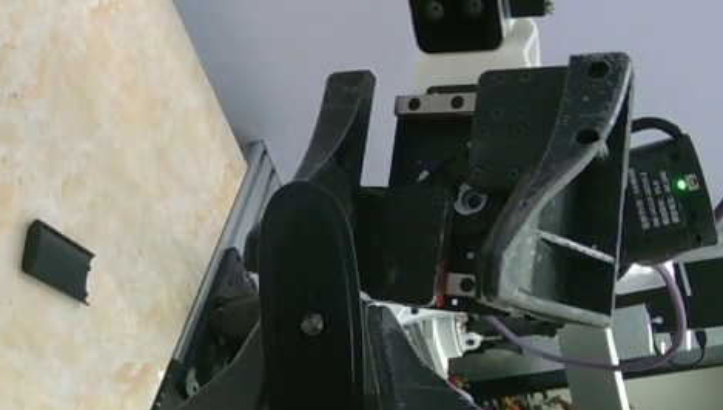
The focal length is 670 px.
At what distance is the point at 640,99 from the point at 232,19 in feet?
1.633

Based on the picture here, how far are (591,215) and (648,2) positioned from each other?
1.973 ft

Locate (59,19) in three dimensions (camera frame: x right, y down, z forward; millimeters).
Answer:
(-235, -144, 512)

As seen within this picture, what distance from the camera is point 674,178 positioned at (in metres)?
0.311

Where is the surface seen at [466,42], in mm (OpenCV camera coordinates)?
(47, -73, 305)

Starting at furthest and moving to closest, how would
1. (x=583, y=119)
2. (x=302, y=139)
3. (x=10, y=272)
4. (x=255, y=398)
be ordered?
(x=302, y=139) → (x=10, y=272) → (x=583, y=119) → (x=255, y=398)

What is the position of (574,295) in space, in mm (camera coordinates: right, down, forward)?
(75, 32, 238)

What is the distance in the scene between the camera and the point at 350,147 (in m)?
0.283

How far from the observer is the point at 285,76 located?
0.831 m

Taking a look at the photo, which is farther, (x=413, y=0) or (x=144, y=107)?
(x=144, y=107)

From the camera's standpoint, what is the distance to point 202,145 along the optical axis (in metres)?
0.717

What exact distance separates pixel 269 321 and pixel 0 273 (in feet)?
1.185

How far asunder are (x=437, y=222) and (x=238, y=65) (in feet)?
1.998

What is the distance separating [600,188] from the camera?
9.71 inches

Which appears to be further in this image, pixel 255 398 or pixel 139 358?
pixel 139 358

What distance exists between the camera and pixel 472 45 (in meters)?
0.305

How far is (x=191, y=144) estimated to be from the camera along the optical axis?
0.689 m

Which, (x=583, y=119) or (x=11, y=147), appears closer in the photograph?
(x=583, y=119)

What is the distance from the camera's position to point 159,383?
0.535 metres

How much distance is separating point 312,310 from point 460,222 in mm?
186

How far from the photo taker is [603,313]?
0.239 meters

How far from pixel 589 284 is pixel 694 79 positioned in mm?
662

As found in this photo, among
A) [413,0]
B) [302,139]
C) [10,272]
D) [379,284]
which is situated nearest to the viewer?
[379,284]
